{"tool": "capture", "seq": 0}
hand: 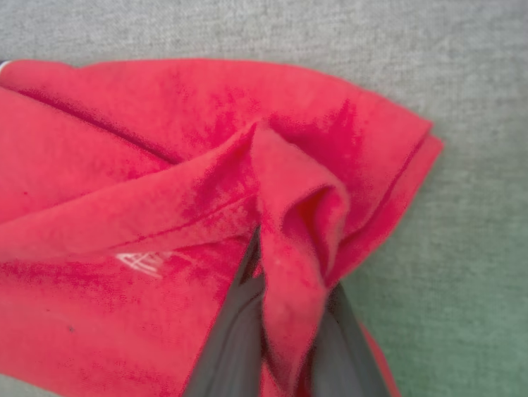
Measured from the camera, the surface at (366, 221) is 8.8 centimetres away.
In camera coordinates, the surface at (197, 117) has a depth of 10.4 centimetres.
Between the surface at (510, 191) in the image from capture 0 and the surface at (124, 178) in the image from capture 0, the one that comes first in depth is the surface at (510, 191) in the image from capture 0.
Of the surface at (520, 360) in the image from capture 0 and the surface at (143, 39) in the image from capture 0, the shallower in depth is the surface at (520, 360) in the image from capture 0.
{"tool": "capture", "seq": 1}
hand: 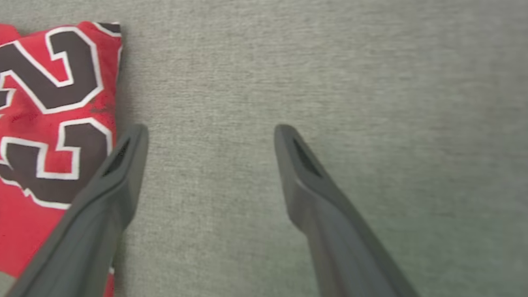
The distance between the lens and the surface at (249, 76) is 14.6 centimetres.
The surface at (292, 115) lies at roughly 14.1 centimetres from the camera.
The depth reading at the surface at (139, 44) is 15.9 centimetres.
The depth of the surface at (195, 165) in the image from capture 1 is 14.7 centimetres.
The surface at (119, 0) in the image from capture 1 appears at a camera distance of 16.7 centimetres.
